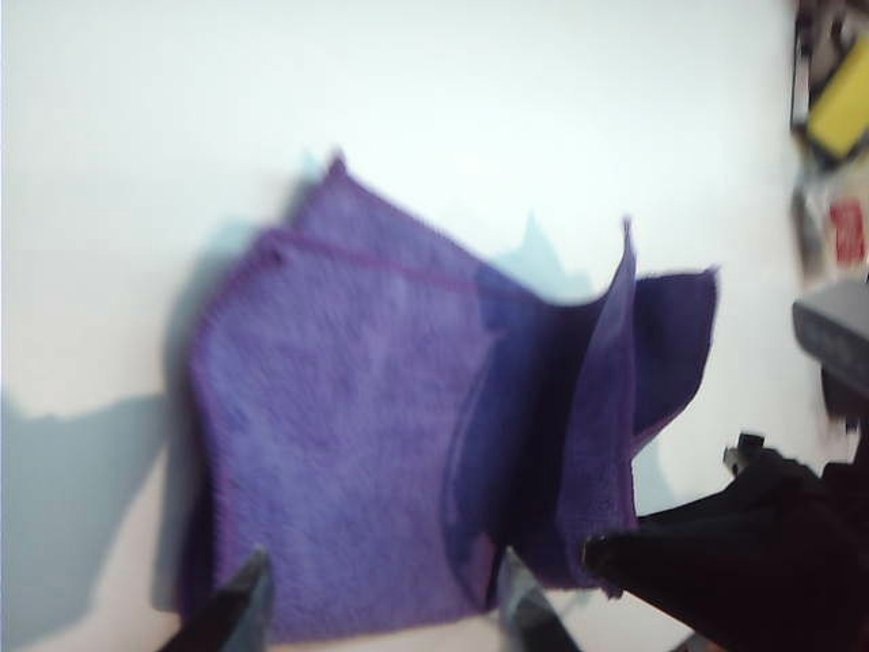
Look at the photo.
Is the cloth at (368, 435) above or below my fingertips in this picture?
above
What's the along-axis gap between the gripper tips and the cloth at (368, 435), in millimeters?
roughly 107 millimeters
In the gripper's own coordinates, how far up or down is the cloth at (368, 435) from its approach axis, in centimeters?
down 6 centimeters
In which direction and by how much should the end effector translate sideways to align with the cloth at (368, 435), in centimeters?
left 2 centimeters
